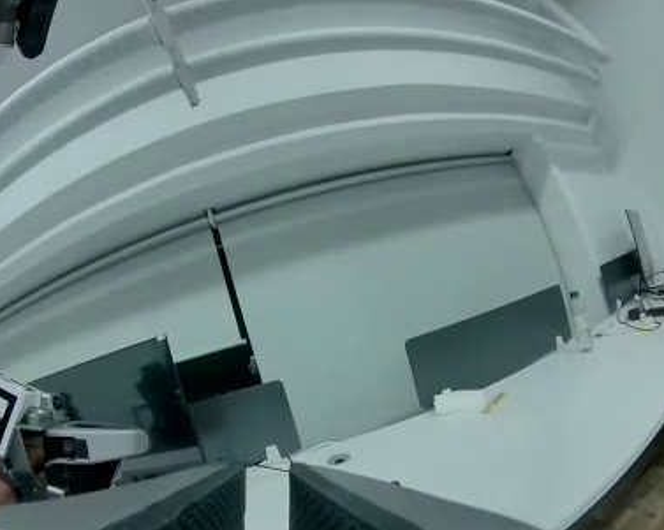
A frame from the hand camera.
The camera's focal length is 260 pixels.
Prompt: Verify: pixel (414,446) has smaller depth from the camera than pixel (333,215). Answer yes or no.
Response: yes

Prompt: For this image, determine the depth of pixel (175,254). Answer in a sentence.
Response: It's about 1100 millimeters away.

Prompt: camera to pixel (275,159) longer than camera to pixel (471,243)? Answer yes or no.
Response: no

